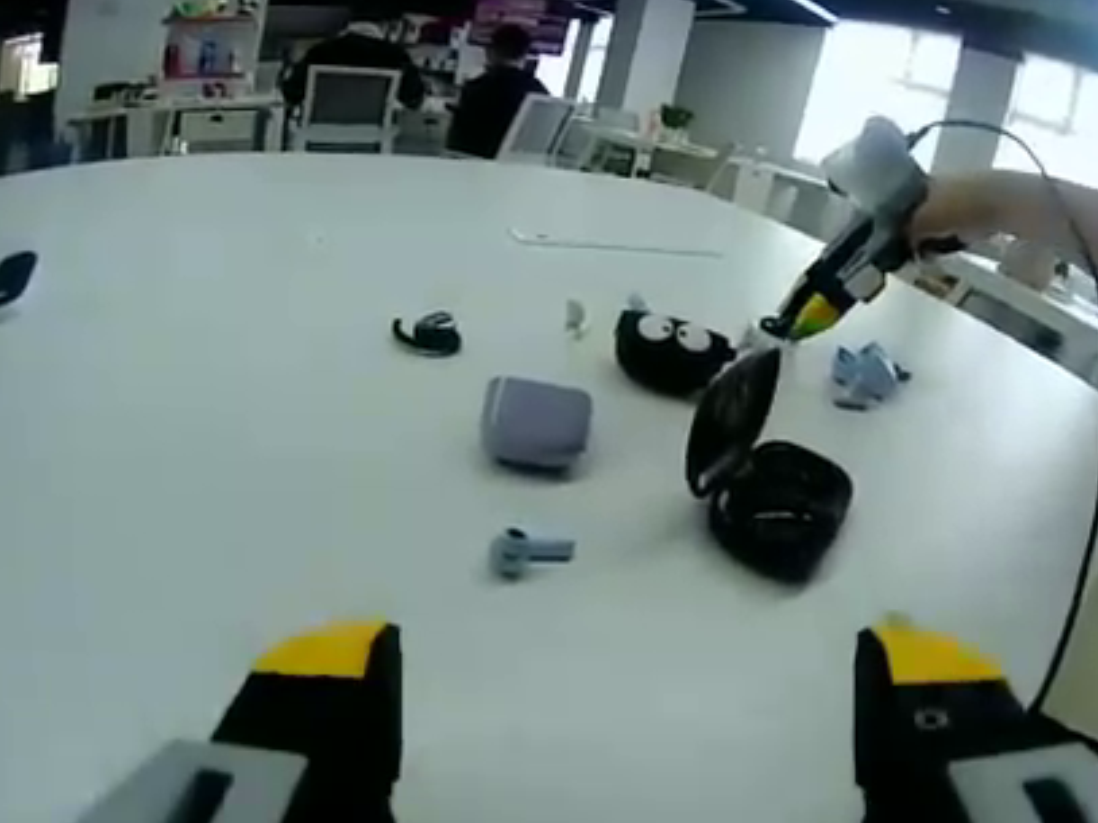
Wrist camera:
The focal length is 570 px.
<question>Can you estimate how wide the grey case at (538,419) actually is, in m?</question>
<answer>0.048 m.</answer>
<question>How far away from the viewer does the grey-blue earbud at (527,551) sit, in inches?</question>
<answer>7.6 in.</answer>
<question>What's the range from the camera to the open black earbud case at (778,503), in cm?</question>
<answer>23.4 cm.</answer>
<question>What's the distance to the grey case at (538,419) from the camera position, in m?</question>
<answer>0.244 m.</answer>
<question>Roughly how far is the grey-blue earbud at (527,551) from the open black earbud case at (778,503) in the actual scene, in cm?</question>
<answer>10.9 cm.</answer>
